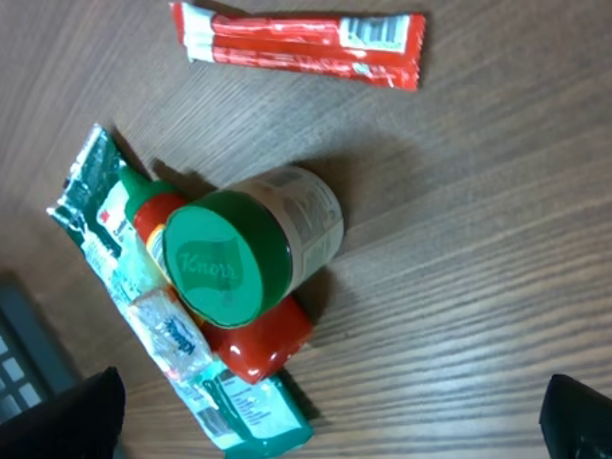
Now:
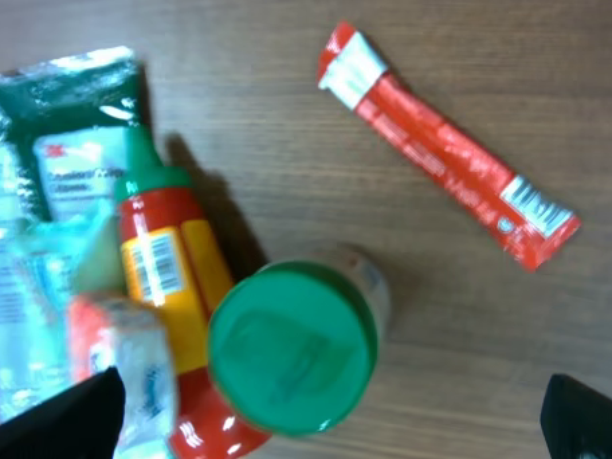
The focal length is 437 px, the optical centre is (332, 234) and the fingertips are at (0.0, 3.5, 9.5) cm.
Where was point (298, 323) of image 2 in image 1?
[200, 241]
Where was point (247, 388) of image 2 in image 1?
[209, 304]
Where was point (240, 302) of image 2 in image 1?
[170, 246]
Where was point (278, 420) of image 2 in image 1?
[235, 316]
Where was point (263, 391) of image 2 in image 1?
[217, 300]
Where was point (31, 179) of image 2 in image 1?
[108, 241]
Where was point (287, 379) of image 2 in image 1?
[222, 283]
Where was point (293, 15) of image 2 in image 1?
[154, 23]
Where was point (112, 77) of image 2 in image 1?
[100, 149]
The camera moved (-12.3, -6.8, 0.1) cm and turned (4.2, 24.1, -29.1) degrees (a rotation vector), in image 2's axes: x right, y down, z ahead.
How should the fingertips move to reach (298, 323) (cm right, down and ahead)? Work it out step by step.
Same point in image 1: (200, 241)
Lens distortion: small
With the camera's turn undone = (200, 241) rotated by (-4.2, -24.1, 29.1) degrees = (-27, 142)
Shift in x = -27 − 298 = -325 px
Pixels from centre = -27 − 332 = -359 px
Depth = (focal length × move right − pixels from centre × move ahead) / shift = (437 × (-12.3) − (-359) × 0.1) / (-325) = (-5375.1 − (-35.9)) / (-325) = -5339.2 / (-325) = 16.4 cm
Right of the camera = (x − centre x) × depth / focal length = (298 − 332) × 16.4 / 437 = -1.3 cm
Down from the camera = (y − centre y) × depth / focal length = (323 − 234) × 16.4 / 437 = 3.3 cm
From the fingertips = (right, down, depth) − fingertips = (-1.3, 3.3, 16.4) − (0.0, 3.5, 9.5) = (-1.3, -0.2, 6.9) cm
Between the fingers? no
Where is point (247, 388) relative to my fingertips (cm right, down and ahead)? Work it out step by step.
Same point in image 1: (209, 304)
Lens distortion: small
With the camera's turn undone = (209, 304) rotated by (-4.2, -24.1, 29.1) degrees = (-62, 216)
Shift in x = -62 − 247 = -309 px
Pixels from centre = -62 − 332 = -394 px
Depth = (focal length × move right − pixels from centre × move ahead) / shift = (437 × (-12.3) − (-394) × 0.1) / (-309) = (-5375.1 − (-39.4)) / (-309) = -5335.7 / (-309) = 17.3 cm
Right of the camera = (x − centre x) × depth / focal length = (247 − 332) × 17.3 / 437 = -3.4 cm
Down from the camera = (y − centre y) × depth / focal length = (388 − 234) × 17.3 / 437 = 6.1 cm
From the fingertips = (right, down, depth) − fingertips = (-3.4, 6.1, 17.3) − (0.0, 3.5, 9.5) = (-3.4, 2.6, 7.8) cm
Between the fingers? no
